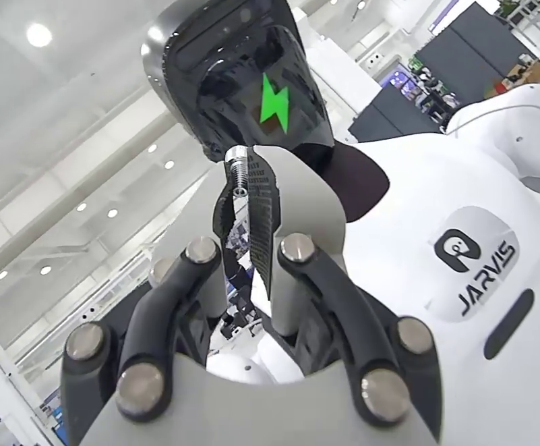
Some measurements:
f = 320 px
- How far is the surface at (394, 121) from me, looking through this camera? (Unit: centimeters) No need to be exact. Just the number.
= 367
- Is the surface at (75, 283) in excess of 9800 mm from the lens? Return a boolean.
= false
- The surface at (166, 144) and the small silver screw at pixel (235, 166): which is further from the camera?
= surface at (166, 144)
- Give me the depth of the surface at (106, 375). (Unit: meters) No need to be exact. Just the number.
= 0.07
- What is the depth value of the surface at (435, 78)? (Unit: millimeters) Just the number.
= 3365
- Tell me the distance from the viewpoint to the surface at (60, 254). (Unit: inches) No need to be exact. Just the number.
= 204
